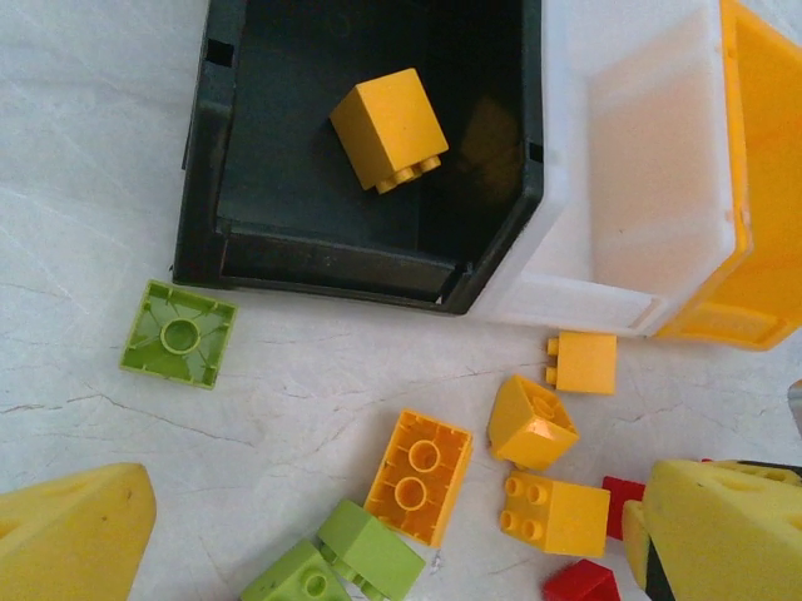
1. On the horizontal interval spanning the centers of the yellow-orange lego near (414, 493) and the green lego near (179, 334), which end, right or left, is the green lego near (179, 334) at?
Left.
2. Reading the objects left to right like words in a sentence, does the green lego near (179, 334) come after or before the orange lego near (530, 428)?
Before.
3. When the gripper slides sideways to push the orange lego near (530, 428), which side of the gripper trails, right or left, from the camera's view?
Left.
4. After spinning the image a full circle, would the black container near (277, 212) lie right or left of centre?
Left.
